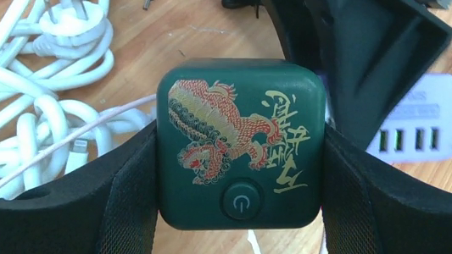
Question: The white plug at [75, 24] less wide than 2 cm?
Answer: No.

Question: How far is the white plug at [75, 24] from me, looking through this camera (cm)?
Answer: 21 cm.

Question: how far away is the dark green plug at [242, 107] from the camera in this shot
In cm, please.
Answer: 12 cm.

